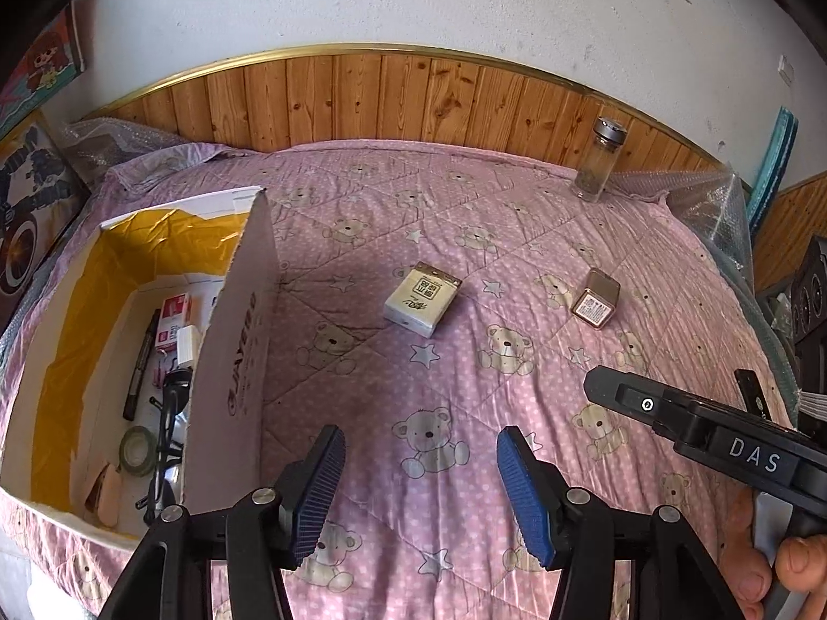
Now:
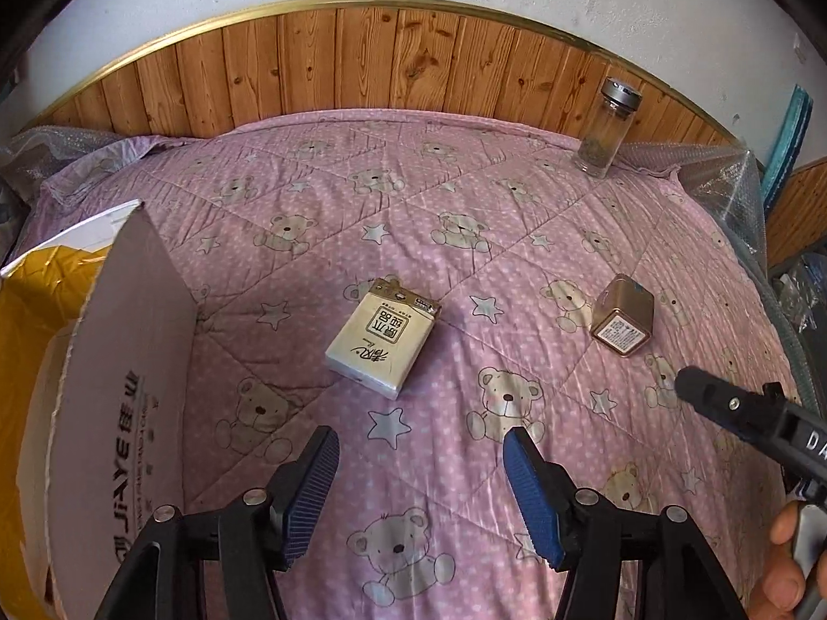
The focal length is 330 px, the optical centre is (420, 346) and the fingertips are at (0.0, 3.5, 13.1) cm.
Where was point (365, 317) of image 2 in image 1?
[411, 283]
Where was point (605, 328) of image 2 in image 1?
[581, 305]
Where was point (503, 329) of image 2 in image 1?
[505, 302]
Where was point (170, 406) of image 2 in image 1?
[263, 338]
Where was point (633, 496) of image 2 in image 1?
[606, 424]
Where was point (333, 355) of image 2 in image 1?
[390, 304]
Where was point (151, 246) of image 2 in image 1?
[266, 222]
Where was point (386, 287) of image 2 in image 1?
[425, 267]
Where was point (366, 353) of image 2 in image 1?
[412, 304]
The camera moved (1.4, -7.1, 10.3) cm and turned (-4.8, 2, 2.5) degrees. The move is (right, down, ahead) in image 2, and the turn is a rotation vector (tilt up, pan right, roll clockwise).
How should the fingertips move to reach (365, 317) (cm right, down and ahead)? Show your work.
Match in image 1: (411, 283)
Lens distortion: small
Without the rotation = (411, 283) rotated by (4.8, -2, -2.5) degrees = (396, 254)
Parallax in y = 254 - 317 = -63 px
Pixels from centre = 254 - 346 = -92 px
Depth = (focal length * move down - pixels from centre * move ahead) / parallax = (330 * (-7.1) - (-92) * 10.3) / (-63) = (-2343 - (-947.6)) / (-63) = -1395.4 / (-63) = 22.1 cm
Right of the camera = (x - centre x) * depth / focal length = (365 - 420) * 22.1 / 330 = -3.7 cm
Down from the camera = (y - centre y) * depth / focal length = (317 - 346) * 22.1 / 330 = -1.9 cm
From the fingertips = (right, down, depth) - fingertips = (-3.7, -1.9, 22.1) - (0.0, 3.5, 13.1) = (-3.7, -5.4, 9.0) cm
Between the fingers? no
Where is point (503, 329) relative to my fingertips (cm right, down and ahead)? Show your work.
Match in image 1: (505, 302)
Lens distortion: small
Without the rotation = (505, 302) rotated by (4.8, -2, -2.5) degrees = (491, 271)
Parallax in y = 271 - 329 = -58 px
Pixels from centre = 271 - 346 = -75 px
Depth = (focal length * move down - pixels from centre * move ahead) / parallax = (330 * (-7.1) - (-75) * 10.3) / (-58) = (-2343 - (-772.5)) / (-58) = -1570.5 / (-58) = 27.1 cm
Right of the camera = (x - centre x) * depth / focal length = (503 - 420) * 27.1 / 330 = 6.8 cm
Down from the camera = (y - centre y) * depth / focal length = (329 - 346) * 27.1 / 330 = -1.4 cm
From the fingertips = (right, down, depth) - fingertips = (6.8, -1.4, 27.1) - (0.0, 3.5, 13.1) = (6.8, -4.9, 14.0) cm
Between the fingers? no
